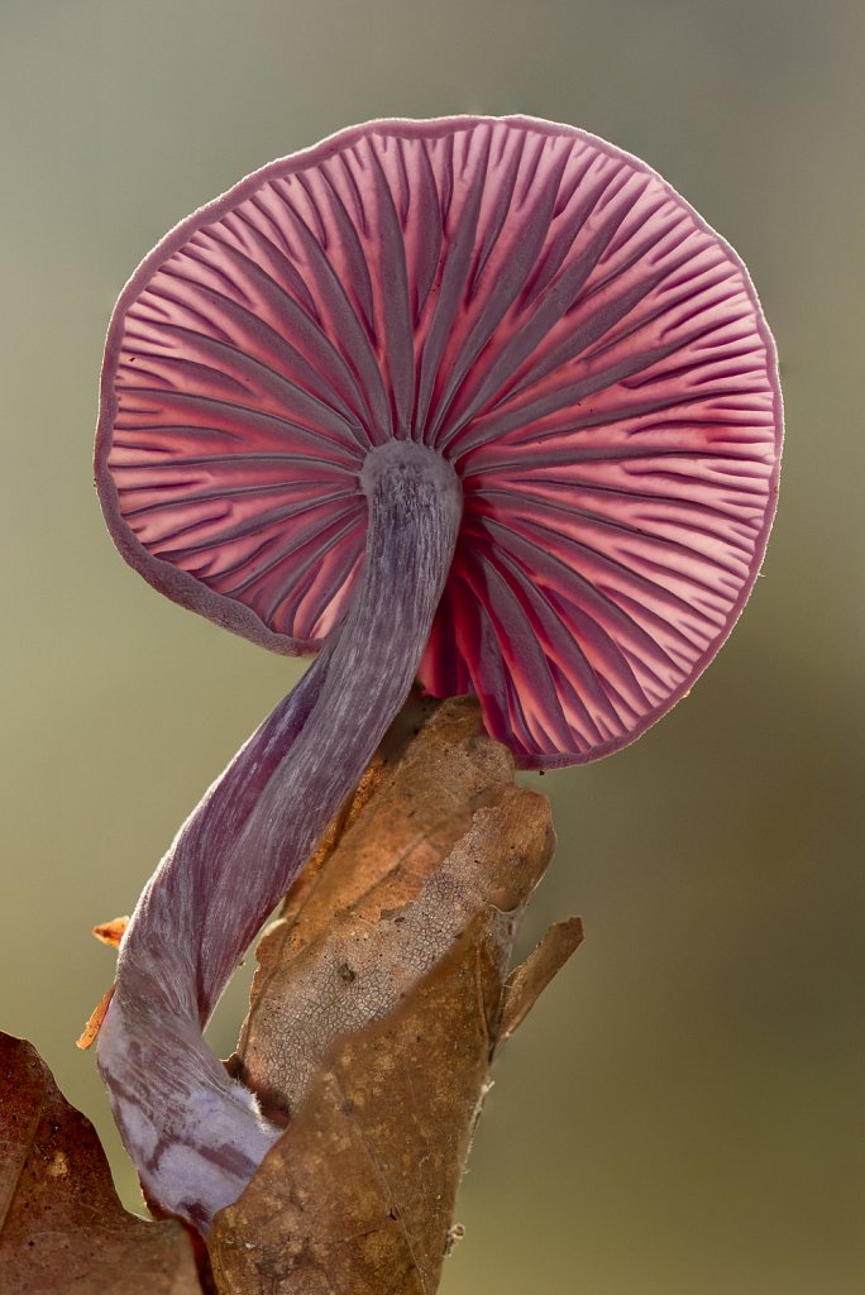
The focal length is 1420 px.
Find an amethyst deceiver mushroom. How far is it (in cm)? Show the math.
Pixel: (415, 515)
Edge pixels: (127, 1143), (586, 133)
Apparent span = √((586 − 127)² + (1143 − 133)²) = 1109 px
Actual span ≈ 5.4 cm
Distance from the camera = focal length × actual span / apparent span = 1420 × 5.4 / 1109 = 6.9 cm
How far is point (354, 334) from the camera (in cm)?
6.8
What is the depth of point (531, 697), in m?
0.081
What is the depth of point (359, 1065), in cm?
5.6
